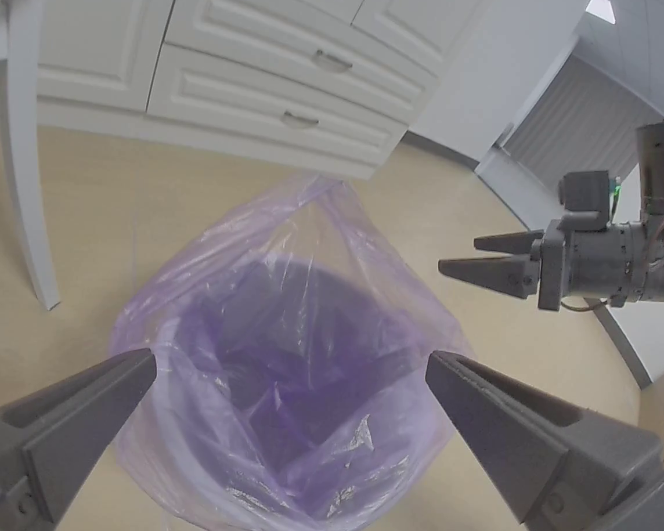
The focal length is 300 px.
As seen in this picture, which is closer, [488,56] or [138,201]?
[138,201]

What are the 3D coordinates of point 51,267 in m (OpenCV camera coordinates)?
(-0.333, 0.019, 0.269)

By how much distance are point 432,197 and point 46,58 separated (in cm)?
145.3

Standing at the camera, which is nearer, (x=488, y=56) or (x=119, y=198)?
(x=119, y=198)

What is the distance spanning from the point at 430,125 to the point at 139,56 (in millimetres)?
1724

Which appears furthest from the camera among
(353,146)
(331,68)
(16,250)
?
(353,146)

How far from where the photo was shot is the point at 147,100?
529 mm

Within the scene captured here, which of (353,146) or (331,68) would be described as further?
(353,146)

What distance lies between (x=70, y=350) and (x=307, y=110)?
745 mm

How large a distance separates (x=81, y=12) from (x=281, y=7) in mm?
415

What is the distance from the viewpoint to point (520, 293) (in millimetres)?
204

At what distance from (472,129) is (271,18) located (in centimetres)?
190.1

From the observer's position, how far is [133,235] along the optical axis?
461 millimetres

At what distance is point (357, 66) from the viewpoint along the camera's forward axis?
0.673 m

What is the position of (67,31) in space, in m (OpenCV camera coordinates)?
(-0.506, -0.433, 0.323)

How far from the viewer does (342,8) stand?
0.532m

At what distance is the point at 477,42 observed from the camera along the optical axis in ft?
4.404

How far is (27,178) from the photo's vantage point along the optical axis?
172 mm

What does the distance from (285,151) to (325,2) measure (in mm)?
427

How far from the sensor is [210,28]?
456 mm

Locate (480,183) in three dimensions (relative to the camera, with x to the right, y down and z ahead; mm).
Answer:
(1172, -597, 2181)

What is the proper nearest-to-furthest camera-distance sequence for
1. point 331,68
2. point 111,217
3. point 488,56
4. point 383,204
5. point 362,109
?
point 111,217 < point 331,68 < point 362,109 < point 383,204 < point 488,56

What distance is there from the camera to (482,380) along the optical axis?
8.1 cm
